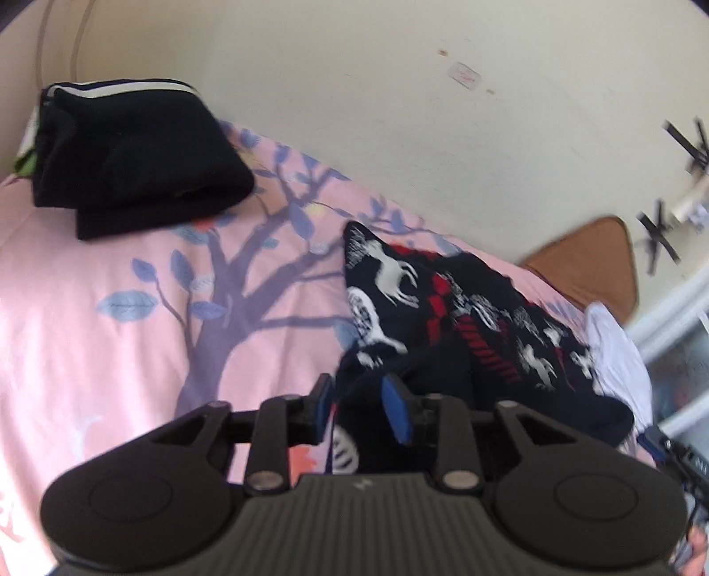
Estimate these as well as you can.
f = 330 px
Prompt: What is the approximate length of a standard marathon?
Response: A standard marathon is approximately 42.2 kilometres long.

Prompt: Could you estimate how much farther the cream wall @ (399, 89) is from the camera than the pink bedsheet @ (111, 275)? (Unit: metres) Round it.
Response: 0.15 metres

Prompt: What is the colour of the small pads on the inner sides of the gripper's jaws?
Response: Blue

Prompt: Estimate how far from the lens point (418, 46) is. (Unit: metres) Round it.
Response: 0.28 metres

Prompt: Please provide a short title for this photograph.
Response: Gripper Above Dark Fabric Items

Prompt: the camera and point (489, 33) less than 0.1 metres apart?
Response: no

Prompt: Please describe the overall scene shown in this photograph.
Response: A black two-jawed gripper is positioned over a pink cloth printed with a tree and leaves. A dark fabric item with white animal figures and red details lies in front of the jaws, and a folded black item rests at the upper left. A pale wall stands behind the cloth, with a brown object and a white item near its right end.

